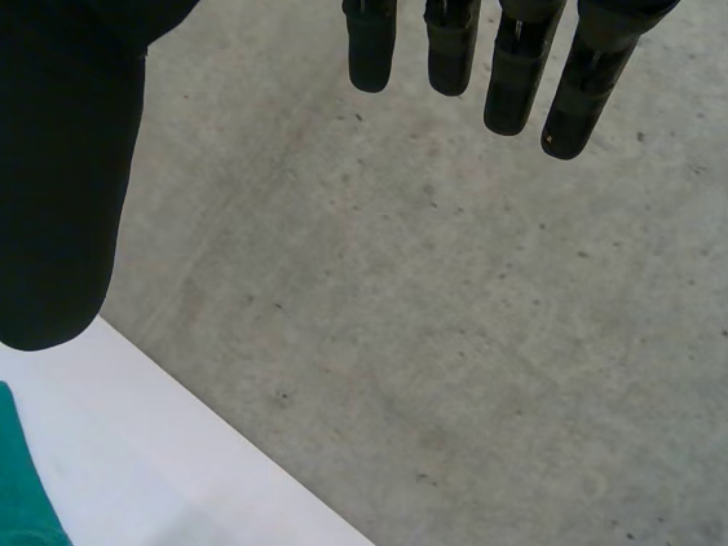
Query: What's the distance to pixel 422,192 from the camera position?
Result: 63.9 centimeters
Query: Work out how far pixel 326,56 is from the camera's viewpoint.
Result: 65.4 centimeters
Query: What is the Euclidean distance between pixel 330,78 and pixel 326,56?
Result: 2.9 centimeters
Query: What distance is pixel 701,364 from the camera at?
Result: 59.6 centimeters
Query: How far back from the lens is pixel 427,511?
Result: 64.5 centimeters
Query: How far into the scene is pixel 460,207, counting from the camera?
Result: 63.3 centimeters
